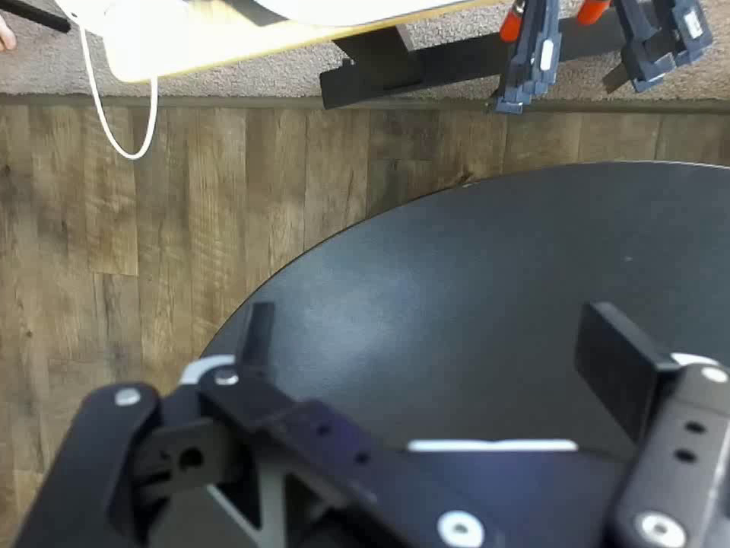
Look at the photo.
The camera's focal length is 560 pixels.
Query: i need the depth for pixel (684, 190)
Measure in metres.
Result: about 0.526 m
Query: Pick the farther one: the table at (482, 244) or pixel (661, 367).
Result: the table at (482, 244)
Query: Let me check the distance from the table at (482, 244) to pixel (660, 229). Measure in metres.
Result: about 0.158 m
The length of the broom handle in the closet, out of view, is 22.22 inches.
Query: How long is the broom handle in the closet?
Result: 22.22 inches
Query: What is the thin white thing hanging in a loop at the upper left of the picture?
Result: A white cable
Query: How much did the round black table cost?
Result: Can't tell from the photo
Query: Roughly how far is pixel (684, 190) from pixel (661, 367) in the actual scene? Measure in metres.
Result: about 0.463 m
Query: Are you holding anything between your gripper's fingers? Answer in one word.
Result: No
